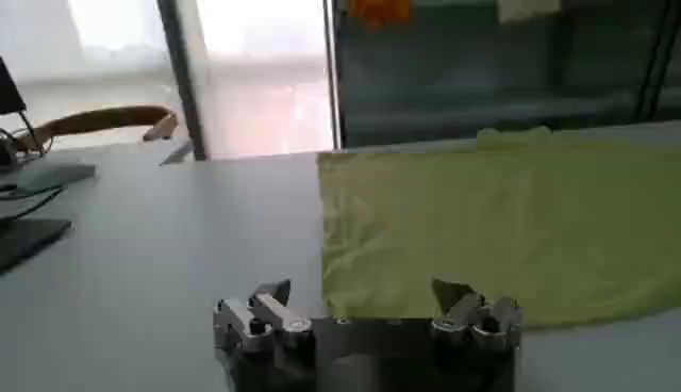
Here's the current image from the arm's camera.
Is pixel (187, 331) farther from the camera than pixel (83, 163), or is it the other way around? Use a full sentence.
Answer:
Between pixel (187, 331) and pixel (83, 163), the one lying at greater depth is pixel (83, 163).
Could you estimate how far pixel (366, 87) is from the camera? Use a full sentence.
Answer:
From where the picture was taken, pixel (366, 87) is about 1465 mm away.
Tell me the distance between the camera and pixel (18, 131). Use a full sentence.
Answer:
Pixel (18, 131) is at a depth of 1686 mm.
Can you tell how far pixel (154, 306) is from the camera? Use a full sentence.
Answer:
The camera's distance to pixel (154, 306) comes out to 273 mm.
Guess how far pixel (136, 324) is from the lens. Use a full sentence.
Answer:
The depth of pixel (136, 324) is 256 mm.
